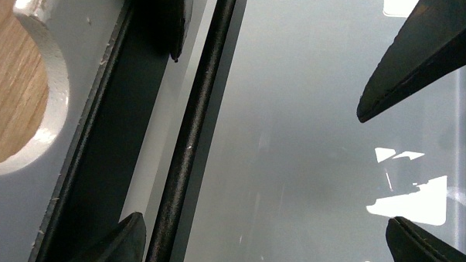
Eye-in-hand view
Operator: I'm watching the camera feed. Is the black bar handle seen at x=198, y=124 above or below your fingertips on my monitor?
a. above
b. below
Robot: a
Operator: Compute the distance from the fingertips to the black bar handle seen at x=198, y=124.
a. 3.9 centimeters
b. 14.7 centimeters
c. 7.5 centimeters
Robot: a
